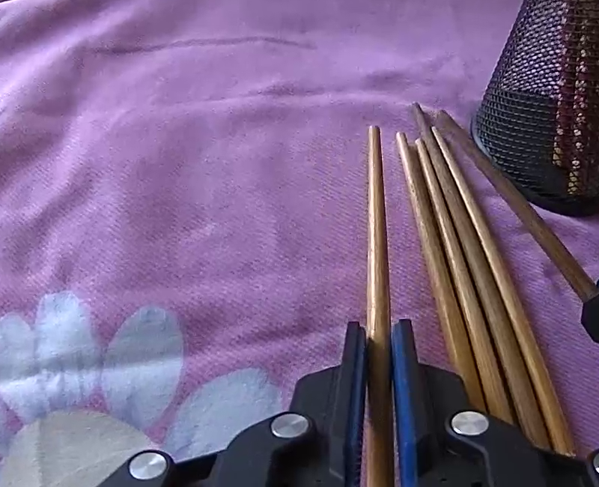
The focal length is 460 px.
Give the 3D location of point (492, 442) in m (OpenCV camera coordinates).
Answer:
(0.032, 0.035, 0.069)

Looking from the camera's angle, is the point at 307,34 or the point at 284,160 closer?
the point at 284,160

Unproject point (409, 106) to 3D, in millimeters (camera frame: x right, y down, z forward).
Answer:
(49, -63, 201)

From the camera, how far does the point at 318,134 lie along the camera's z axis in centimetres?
18.6

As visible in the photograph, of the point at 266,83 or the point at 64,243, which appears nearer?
the point at 64,243

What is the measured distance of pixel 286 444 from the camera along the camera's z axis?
75mm

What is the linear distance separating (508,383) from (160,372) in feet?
0.328

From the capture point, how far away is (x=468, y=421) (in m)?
0.075

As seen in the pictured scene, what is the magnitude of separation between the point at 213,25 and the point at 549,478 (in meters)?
0.242

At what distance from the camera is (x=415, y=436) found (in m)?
0.075

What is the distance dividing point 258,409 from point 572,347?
105mm

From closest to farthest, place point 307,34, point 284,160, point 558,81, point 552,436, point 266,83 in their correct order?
point 552,436, point 558,81, point 284,160, point 266,83, point 307,34

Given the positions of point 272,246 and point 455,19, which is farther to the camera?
point 455,19

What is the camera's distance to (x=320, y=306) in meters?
0.142

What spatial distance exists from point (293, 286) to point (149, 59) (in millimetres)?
141

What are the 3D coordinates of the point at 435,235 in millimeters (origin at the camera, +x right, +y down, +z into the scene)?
(47, -3, 156)

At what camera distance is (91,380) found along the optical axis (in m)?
0.122

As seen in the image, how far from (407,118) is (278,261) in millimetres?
94

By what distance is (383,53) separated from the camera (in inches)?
8.81

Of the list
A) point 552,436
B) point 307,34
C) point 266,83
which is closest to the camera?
point 552,436

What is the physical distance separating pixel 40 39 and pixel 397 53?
0.659 feet

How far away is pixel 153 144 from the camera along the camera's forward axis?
176 mm

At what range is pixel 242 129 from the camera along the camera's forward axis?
0.605ft
